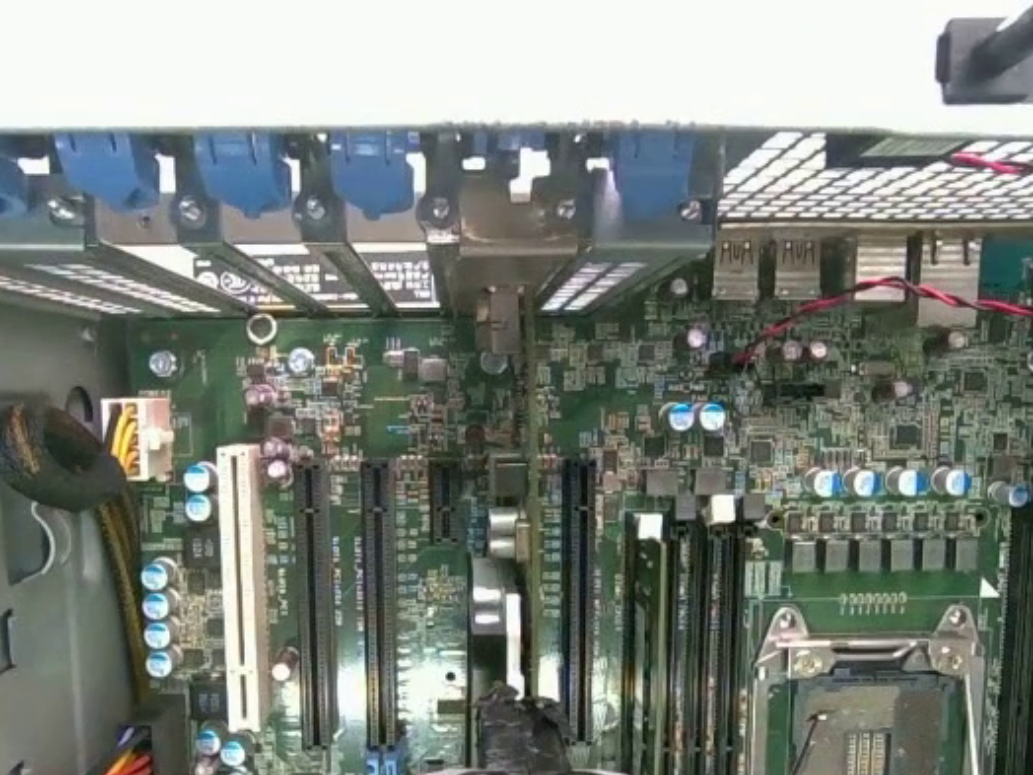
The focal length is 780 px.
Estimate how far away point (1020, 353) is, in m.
0.239
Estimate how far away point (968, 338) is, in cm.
23.7
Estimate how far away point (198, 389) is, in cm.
23.4
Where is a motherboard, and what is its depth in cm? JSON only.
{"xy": [706, 537], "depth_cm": 23.6}
